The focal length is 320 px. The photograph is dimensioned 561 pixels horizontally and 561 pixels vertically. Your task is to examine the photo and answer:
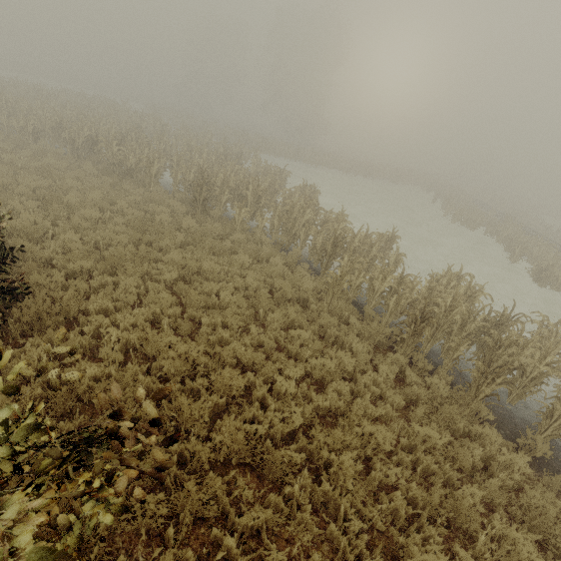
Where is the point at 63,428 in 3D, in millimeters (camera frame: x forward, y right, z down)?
(4568, -3192, 2175)

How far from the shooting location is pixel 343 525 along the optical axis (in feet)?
15.1

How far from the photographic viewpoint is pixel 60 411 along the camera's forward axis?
15.6 feet

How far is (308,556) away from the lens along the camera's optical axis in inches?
164

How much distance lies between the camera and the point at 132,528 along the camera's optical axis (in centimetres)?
391

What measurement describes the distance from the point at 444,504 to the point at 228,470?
328cm

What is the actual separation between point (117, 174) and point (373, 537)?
1684 cm

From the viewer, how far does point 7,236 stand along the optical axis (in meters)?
8.49

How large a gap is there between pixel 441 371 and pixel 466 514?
361 cm

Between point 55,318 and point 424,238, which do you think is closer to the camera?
point 55,318

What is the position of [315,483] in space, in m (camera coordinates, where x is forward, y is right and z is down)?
(4.68, 0.51, 2.97)

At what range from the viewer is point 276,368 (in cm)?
635

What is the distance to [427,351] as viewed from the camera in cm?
915

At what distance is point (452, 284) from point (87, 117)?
23.4 m

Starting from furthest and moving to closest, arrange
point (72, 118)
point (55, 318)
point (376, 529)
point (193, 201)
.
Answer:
point (72, 118) → point (193, 201) → point (55, 318) → point (376, 529)

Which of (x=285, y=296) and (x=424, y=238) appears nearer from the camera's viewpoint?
(x=285, y=296)

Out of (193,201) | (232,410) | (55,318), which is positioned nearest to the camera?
(232,410)

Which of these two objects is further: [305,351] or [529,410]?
[529,410]

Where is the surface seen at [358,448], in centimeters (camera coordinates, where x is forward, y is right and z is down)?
(548, 132, 287)

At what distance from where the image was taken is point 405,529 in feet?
15.7

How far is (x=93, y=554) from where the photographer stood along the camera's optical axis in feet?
10.5
